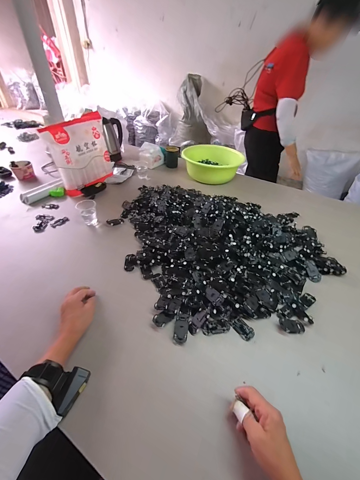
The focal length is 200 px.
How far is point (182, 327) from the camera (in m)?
0.469
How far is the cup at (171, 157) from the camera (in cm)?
120.3
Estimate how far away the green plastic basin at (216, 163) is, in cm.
113.3
